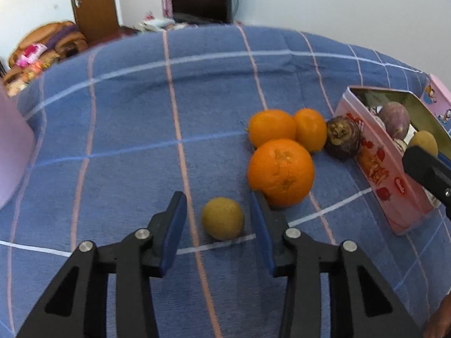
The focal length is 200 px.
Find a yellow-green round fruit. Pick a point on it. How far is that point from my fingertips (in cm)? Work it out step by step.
Where the fingertips would meet: at (217, 198), depth ≈ 13.1 cm
Yellow-green round fruit: at (222, 215), depth ≈ 10.2 cm
Ahead = object depth − fingertip depth = 10.2 − 13.1 = -2.9 cm
Right of the fingertips ≈ 0.3 cm
Down from the fingertips ≈ 0.2 cm
Straight-line distance = √(ahead² + right² + down²) = √((-2.9)² + 0.3² + 0.2²) = 2.9 cm
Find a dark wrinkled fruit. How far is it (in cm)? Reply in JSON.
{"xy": [343, 132], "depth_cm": 14.5}
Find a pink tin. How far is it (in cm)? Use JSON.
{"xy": [380, 171], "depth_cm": 12.7}
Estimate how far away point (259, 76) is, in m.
0.198
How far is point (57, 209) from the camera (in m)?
0.114
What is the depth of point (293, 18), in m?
0.977
